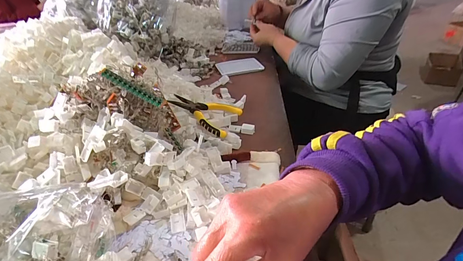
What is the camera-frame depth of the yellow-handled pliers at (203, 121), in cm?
59.6
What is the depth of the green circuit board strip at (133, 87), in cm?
49.1
